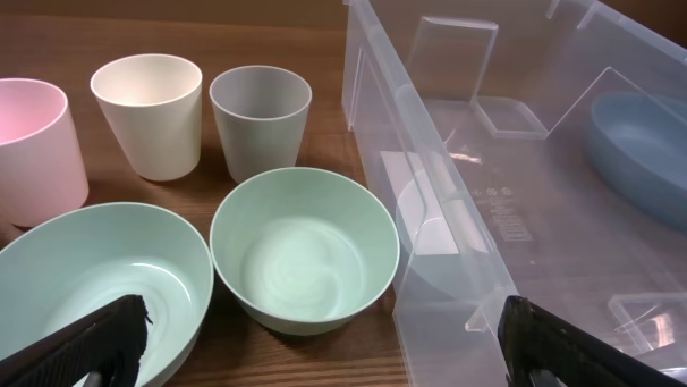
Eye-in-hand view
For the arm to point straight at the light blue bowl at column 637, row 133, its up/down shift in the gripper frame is 36 mm down.
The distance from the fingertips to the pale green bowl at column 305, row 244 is 186 mm.
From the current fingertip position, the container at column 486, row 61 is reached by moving 190 mm right, 12 mm up and 380 mm forward.
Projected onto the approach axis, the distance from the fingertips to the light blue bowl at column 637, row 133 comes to 258 mm.
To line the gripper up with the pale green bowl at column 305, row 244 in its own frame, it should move 15 mm left and 93 mm down.
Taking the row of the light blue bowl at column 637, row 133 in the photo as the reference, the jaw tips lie below it.
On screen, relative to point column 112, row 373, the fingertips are higher.
